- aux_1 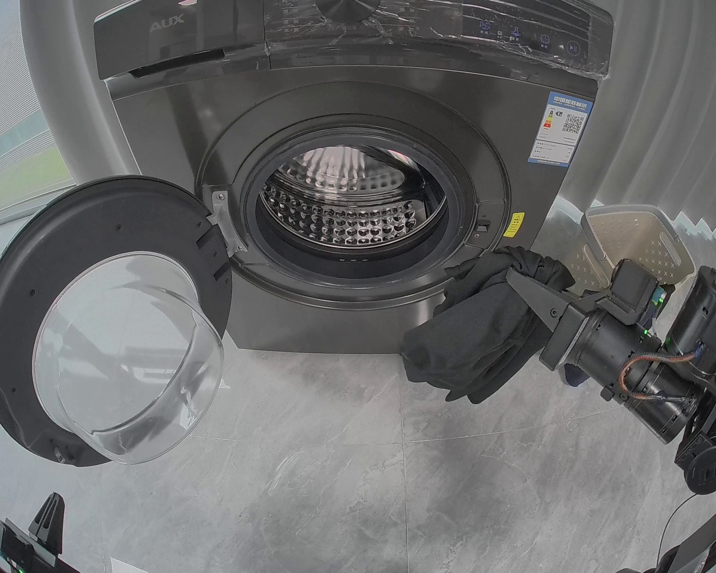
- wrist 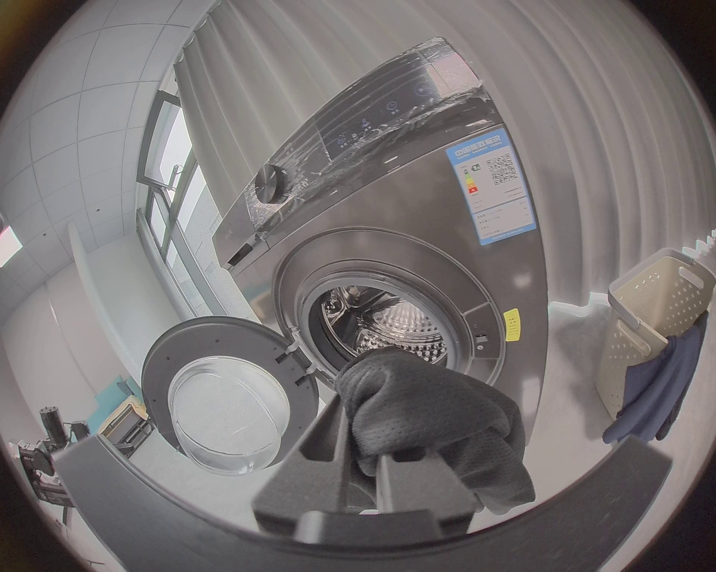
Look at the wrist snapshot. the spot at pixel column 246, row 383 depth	13.8 inches.
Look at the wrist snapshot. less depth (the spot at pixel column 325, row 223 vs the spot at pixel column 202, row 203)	The spot at pixel column 325, row 223.
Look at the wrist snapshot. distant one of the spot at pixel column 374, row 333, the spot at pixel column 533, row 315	The spot at pixel column 374, row 333.
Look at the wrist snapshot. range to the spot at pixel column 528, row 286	7.2 inches.
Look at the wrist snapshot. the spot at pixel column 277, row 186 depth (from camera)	9.3 inches.
